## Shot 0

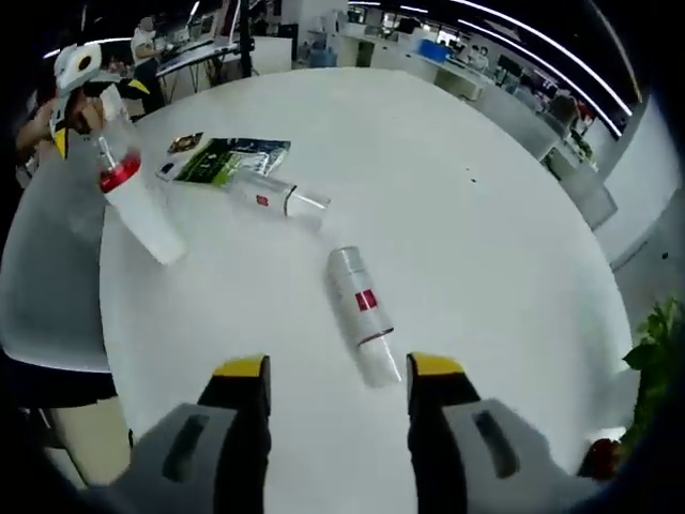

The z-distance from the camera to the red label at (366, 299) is 171 mm.
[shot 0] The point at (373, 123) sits 386 mm from the camera.
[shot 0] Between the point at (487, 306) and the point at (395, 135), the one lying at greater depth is the point at (395, 135).
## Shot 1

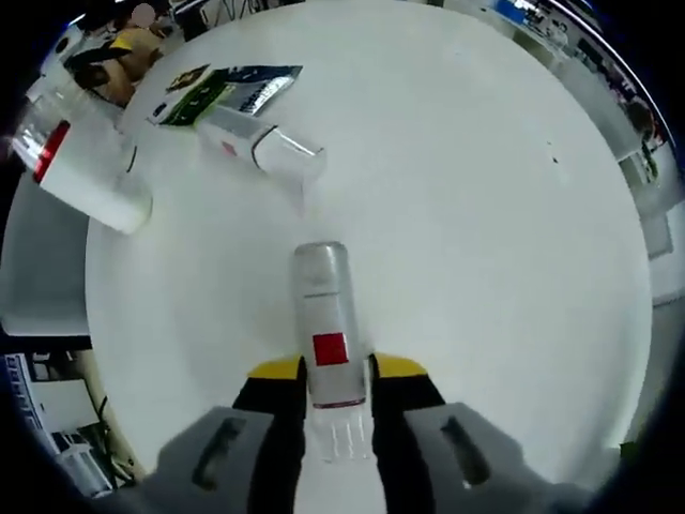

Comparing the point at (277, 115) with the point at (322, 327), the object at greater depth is the point at (277, 115).
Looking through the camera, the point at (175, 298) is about 131 mm away.
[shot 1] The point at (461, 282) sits 131 mm from the camera.
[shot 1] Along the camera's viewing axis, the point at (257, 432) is 47 mm out.
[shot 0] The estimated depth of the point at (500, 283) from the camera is 232 mm.
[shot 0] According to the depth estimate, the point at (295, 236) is 228 mm from the camera.
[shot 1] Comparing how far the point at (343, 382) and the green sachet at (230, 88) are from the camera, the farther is the green sachet at (230, 88).
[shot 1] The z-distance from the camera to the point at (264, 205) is 145 mm.
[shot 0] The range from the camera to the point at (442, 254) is 241 mm.
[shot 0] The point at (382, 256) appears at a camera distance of 229 mm.
